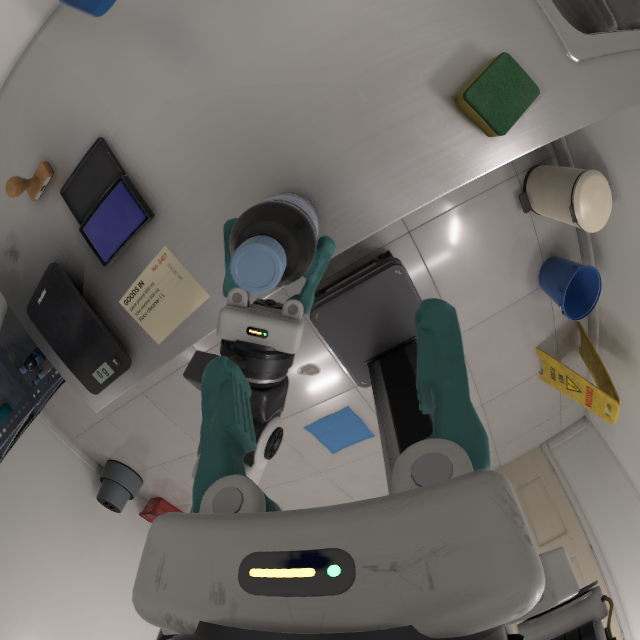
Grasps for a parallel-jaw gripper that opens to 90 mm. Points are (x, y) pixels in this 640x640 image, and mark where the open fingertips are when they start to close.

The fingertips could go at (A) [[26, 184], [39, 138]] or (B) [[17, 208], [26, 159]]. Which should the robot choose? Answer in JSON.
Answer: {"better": "B", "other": "finger_hits_object"}

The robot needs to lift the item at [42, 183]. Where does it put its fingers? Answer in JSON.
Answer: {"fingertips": [[18, 161], [29, 207]]}

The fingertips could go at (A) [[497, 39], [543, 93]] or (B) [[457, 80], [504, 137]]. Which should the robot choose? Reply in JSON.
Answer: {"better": "B", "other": "misses"}

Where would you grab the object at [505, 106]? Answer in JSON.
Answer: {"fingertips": [[467, 68], [518, 123]]}

